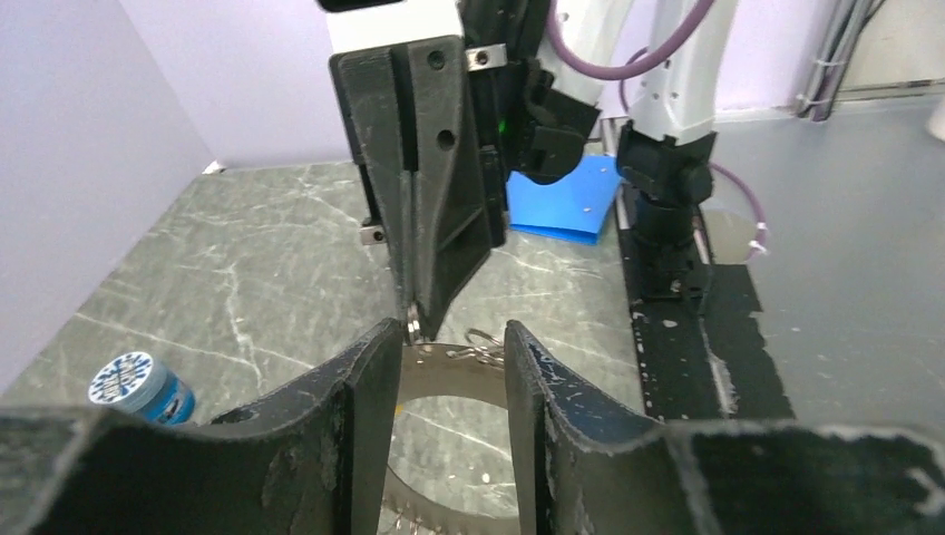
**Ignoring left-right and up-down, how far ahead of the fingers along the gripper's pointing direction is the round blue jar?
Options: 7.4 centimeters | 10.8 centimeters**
10.8 centimeters

